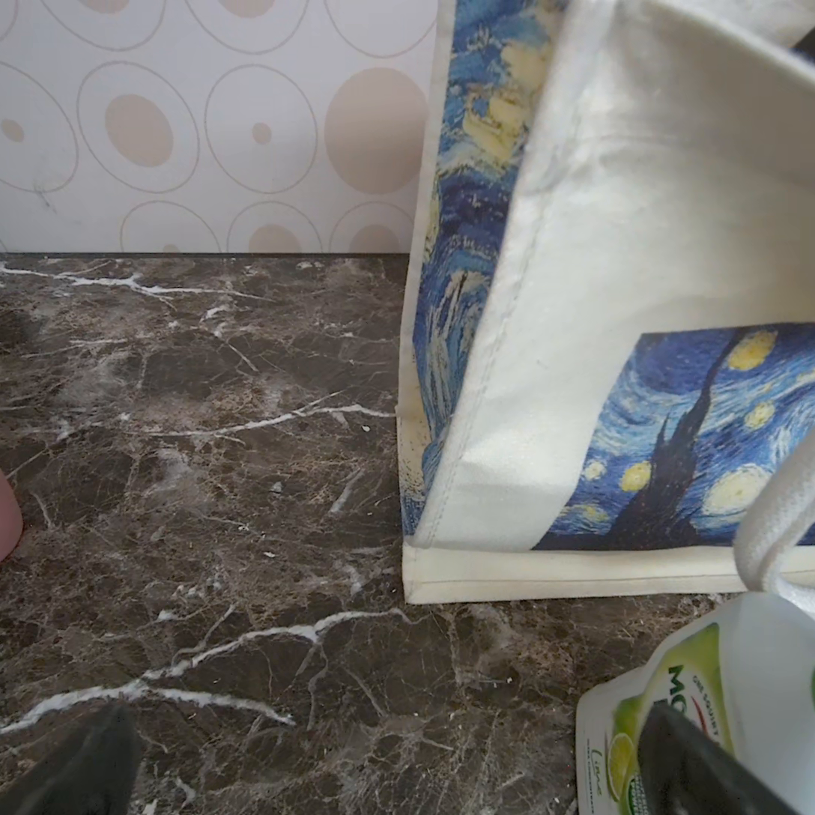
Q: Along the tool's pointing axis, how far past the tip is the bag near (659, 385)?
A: Around 11.6 centimeters to go.
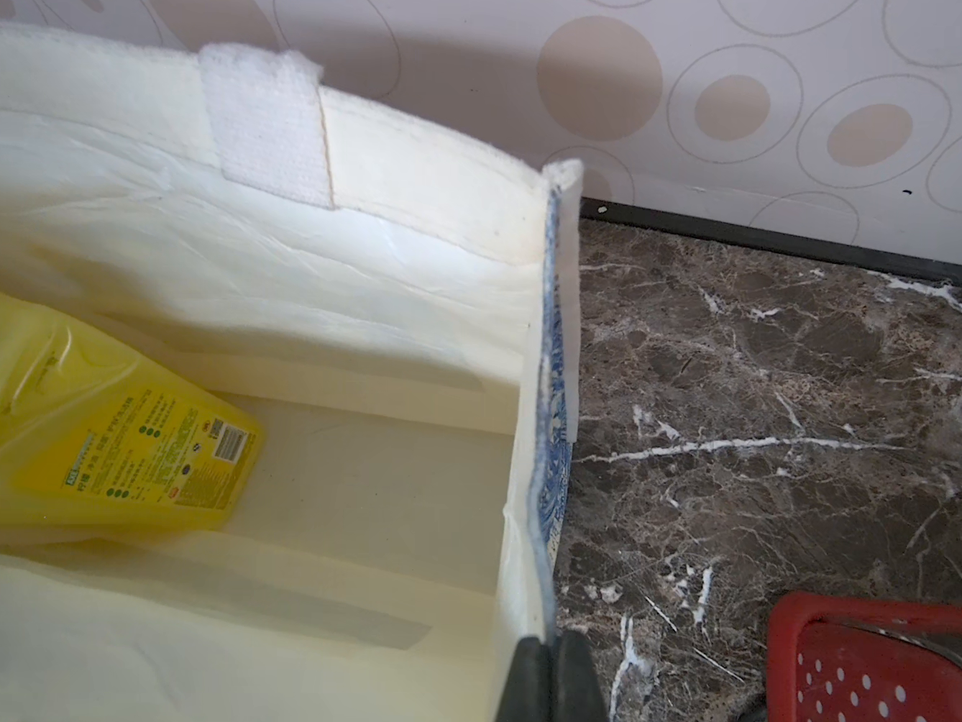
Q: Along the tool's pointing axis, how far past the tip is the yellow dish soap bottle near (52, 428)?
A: Around 12.4 centimeters to go.
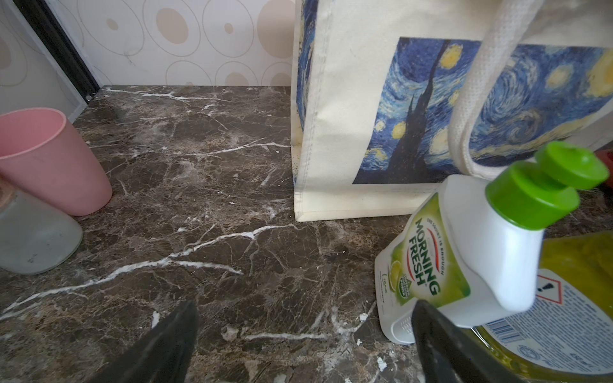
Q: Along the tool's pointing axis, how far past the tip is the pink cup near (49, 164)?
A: Around 14.0 centimeters to go.
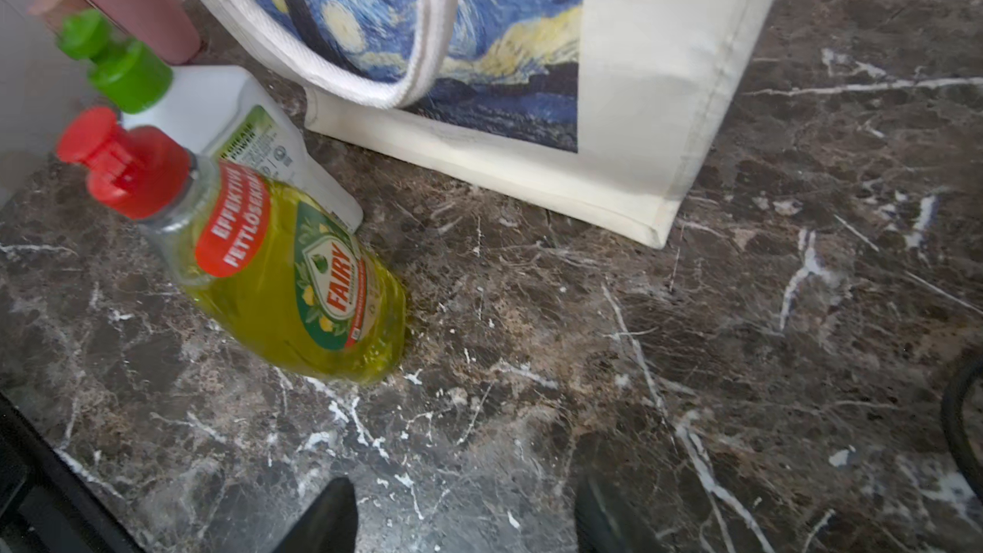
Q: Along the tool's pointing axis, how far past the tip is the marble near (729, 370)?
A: Around 12.5 centimeters to go.
